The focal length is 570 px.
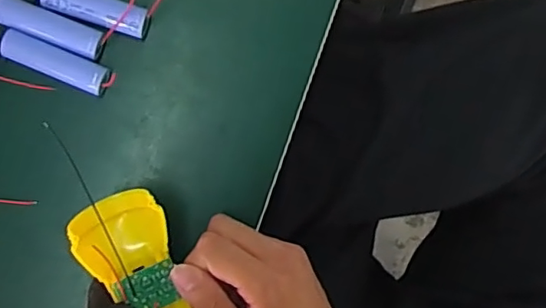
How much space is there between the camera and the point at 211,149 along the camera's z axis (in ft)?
1.365

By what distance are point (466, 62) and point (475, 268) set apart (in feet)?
0.665

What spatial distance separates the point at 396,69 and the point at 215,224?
7.93 inches

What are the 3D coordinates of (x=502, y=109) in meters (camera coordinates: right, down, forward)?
(0.170, -0.031, 0.448)

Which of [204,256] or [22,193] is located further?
[22,193]

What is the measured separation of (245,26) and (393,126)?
131 mm

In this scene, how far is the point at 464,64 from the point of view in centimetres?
44.1

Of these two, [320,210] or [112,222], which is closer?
[112,222]

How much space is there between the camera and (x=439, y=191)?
473 millimetres

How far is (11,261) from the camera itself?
1.176 feet

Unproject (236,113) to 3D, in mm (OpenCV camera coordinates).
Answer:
(-27, -28, 415)

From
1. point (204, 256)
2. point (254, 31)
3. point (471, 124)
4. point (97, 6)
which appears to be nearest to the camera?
point (204, 256)

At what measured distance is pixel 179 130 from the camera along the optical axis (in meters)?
0.407

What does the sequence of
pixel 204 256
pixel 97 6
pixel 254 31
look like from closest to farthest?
pixel 204 256 → pixel 97 6 → pixel 254 31

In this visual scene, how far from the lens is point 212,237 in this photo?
310mm

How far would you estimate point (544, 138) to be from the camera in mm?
450

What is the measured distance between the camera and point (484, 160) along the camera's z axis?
46.1 centimetres

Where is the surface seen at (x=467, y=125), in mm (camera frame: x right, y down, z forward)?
(146, -20, 452)

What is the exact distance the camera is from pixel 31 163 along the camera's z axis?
0.367 metres

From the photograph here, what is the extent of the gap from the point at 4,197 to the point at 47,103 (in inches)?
2.67

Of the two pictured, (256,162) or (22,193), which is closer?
(22,193)

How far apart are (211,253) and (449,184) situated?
9.48 inches

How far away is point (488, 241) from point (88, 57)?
15.32 inches
